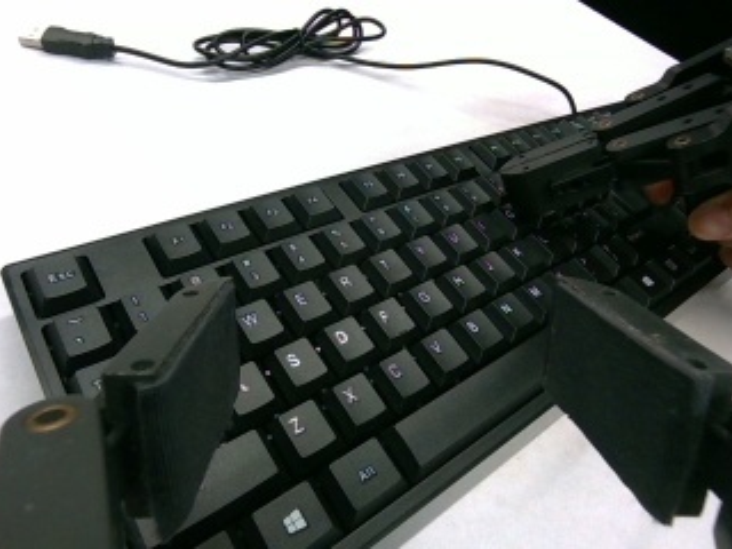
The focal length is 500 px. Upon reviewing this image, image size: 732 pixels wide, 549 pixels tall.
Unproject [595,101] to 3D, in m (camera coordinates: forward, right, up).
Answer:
(0.390, 0.179, 0.135)

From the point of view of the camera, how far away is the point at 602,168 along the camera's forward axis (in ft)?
0.674

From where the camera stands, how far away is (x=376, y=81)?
0.327 meters

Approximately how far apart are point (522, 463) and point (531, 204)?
0.109 meters

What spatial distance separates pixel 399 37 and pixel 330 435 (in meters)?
0.328

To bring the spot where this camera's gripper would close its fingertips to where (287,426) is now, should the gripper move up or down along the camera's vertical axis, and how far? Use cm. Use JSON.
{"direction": "down", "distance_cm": 3.6}

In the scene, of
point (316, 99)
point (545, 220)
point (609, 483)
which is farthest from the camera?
point (316, 99)

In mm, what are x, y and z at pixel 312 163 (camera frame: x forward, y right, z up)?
(254, -28, 57)

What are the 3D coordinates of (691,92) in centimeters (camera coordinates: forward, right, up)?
(20.2, 13.1, 7.3)

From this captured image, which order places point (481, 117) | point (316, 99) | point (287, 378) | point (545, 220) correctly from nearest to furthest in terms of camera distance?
point (287, 378)
point (545, 220)
point (316, 99)
point (481, 117)

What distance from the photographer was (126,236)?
0.170m

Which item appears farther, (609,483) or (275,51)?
(275,51)

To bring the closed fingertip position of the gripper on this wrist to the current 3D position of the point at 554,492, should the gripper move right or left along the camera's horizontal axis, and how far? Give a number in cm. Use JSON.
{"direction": "right", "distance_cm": 5.8}

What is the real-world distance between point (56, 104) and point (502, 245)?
22.2 centimetres

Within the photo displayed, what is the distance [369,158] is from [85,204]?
0.140 m

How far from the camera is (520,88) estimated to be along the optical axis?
1.220 ft

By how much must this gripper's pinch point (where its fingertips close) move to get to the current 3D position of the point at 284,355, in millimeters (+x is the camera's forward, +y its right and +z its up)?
(41, -32, -18)

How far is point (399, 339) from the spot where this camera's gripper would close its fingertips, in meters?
0.061

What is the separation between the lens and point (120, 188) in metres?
0.210

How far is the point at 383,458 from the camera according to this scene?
0.145 metres

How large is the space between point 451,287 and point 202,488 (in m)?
0.113

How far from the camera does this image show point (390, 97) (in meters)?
0.318

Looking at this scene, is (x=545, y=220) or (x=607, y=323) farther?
(x=545, y=220)

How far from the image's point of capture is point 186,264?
17.0 centimetres

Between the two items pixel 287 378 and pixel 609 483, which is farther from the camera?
pixel 609 483

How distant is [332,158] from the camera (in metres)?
0.261

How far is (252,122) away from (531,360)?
185 millimetres
